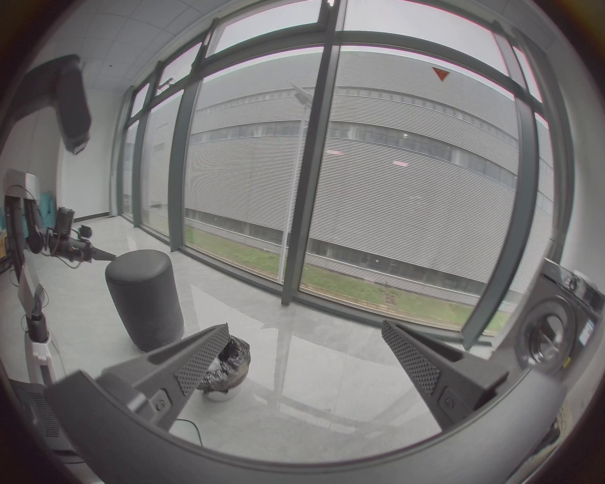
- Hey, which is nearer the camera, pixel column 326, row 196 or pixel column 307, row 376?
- Pixel column 307, row 376.
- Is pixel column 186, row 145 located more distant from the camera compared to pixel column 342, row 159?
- Yes.
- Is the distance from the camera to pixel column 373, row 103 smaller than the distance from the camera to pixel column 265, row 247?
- Yes.
